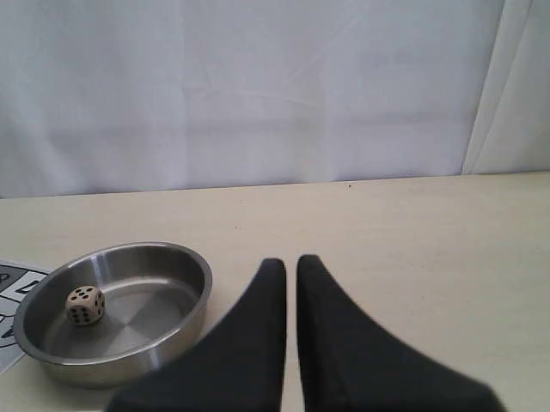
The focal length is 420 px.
how far is it the die near (86, 306) to the bowl near (112, 365)
(Unit: centimetres) Roughly is fine. Tell me briefly. It's about 11 cm.
What's the length of the vector from the spot at (461, 203) to the spot at (504, 32), in centimetres? Roughly is fine. Tell me briefly. roughly 26 cm
How far apart are the spot at (119, 124) and the spot at (469, 160) in real space, point to point, in centimetres? Roughly is fine. Tell me briefly. I'd say 59 cm.
Give me the depth of the bowl near (112, 365). (Unit: centimetres) Roughly is fine. Tell me briefly. Depth: 34 cm.
